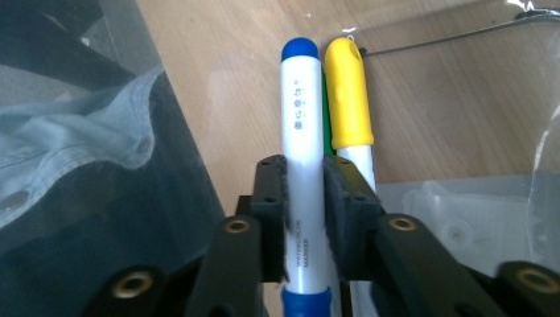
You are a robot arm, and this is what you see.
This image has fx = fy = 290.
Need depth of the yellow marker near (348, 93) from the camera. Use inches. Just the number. 4.7
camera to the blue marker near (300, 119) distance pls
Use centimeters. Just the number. 10.5
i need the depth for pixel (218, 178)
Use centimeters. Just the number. 16.8
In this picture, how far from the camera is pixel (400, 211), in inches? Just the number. 5.1
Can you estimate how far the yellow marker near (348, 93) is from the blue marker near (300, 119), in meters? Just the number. 0.029
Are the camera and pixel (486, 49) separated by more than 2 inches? yes
